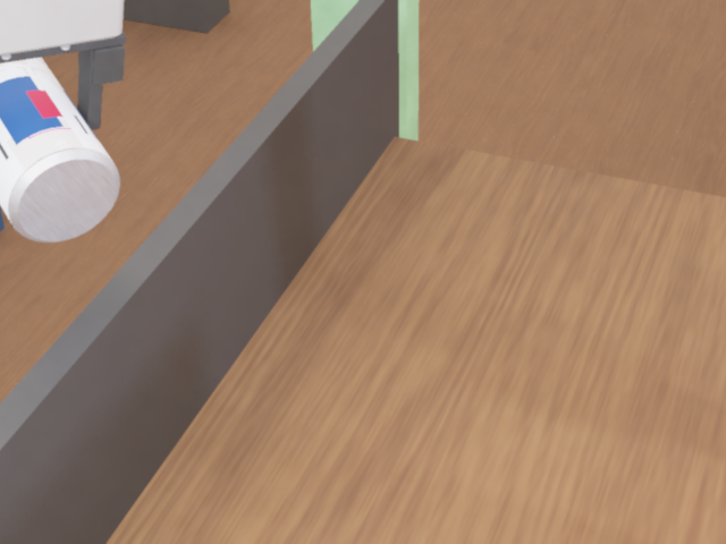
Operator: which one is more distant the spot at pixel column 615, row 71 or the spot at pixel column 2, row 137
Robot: the spot at pixel column 615, row 71
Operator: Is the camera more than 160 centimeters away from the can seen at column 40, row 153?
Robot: no
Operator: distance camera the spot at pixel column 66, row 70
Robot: 285 centimeters
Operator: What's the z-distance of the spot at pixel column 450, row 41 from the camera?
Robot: 292 centimeters
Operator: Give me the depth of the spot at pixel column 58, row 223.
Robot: 75 centimeters
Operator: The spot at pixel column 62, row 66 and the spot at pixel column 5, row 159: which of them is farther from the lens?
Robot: the spot at pixel column 62, row 66
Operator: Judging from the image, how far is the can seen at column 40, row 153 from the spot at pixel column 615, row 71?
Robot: 222 centimeters
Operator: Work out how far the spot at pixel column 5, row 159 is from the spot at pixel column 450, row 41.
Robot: 227 centimeters
